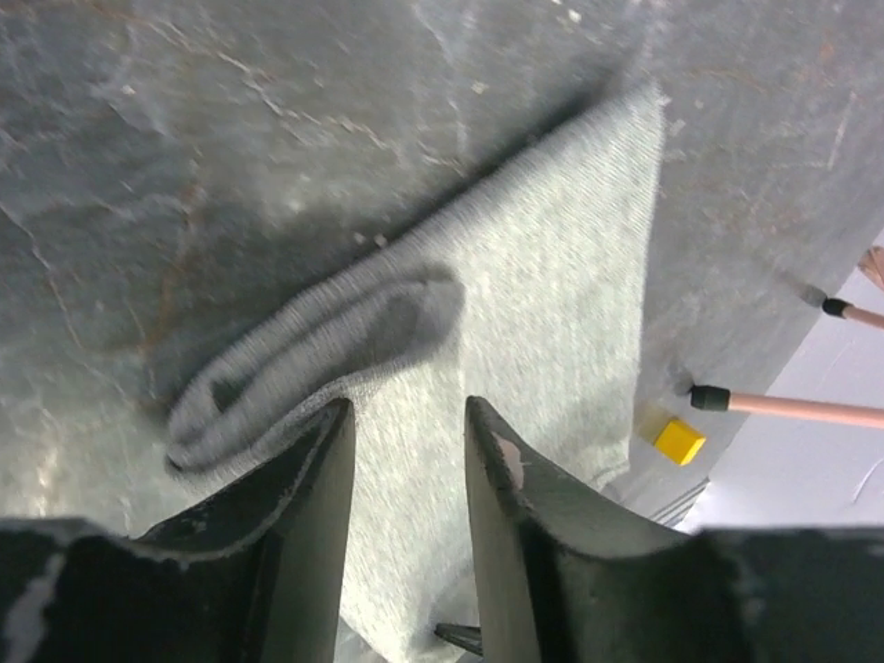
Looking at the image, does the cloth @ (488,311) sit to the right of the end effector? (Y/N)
Y.
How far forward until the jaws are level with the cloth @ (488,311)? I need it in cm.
4.4 centimetres.
